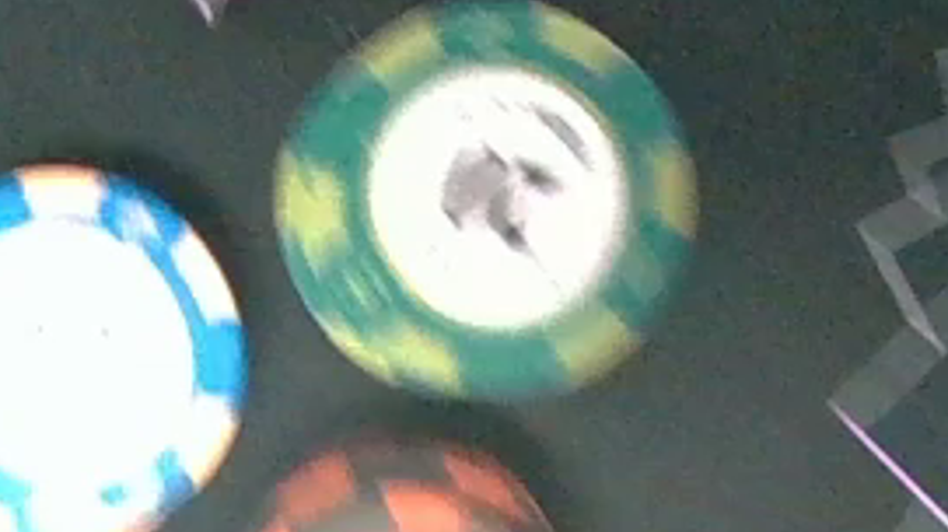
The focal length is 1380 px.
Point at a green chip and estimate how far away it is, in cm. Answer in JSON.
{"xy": [480, 180], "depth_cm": 14.2}
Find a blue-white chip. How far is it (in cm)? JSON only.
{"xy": [54, 372], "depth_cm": 15.3}
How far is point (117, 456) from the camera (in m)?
0.155
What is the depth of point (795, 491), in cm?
16.2
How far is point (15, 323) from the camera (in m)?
0.152
